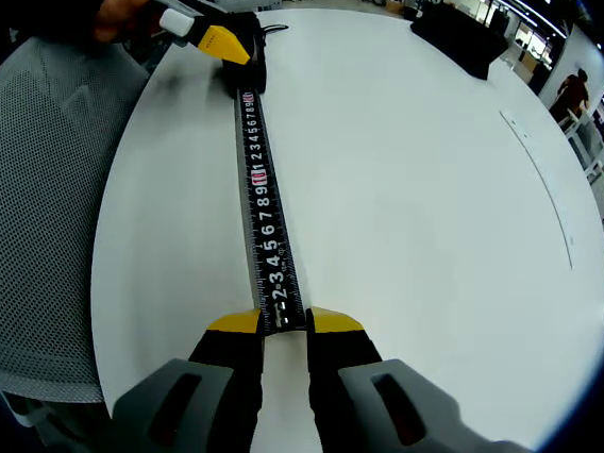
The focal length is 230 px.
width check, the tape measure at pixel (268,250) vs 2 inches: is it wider No
